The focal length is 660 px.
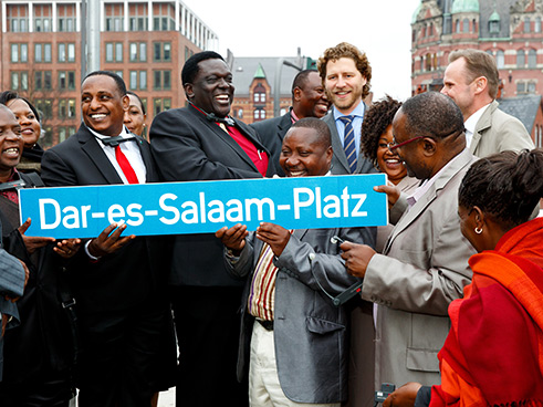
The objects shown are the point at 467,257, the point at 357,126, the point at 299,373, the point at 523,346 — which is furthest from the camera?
the point at 357,126

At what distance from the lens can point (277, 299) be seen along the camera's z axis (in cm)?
355

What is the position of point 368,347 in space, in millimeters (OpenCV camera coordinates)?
(551, 817, 3725)

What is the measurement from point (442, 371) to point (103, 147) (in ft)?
9.47

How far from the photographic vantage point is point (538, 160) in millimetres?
2406

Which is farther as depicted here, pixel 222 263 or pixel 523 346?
pixel 222 263

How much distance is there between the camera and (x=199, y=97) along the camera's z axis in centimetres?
456

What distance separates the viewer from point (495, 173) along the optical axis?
2.40m

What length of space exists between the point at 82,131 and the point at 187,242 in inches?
42.3

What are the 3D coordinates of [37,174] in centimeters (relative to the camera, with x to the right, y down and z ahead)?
(-161, -20, 452)

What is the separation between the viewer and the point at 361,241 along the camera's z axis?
11.8ft

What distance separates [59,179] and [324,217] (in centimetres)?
180

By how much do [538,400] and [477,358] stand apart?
0.24 meters

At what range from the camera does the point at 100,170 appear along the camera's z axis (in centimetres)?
426

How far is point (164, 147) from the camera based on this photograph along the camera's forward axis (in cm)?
436

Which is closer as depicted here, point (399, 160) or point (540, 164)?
point (540, 164)

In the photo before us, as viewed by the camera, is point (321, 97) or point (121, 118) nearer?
point (121, 118)

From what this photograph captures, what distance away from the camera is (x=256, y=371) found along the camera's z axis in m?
3.63

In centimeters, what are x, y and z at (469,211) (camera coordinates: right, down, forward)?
(75, 3, 248)

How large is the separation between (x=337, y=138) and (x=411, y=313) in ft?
6.14

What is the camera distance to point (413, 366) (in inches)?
119

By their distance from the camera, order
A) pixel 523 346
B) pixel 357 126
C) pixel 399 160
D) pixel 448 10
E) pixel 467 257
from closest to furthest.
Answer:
pixel 523 346
pixel 467 257
pixel 399 160
pixel 357 126
pixel 448 10

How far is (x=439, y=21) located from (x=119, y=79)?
75.3 m
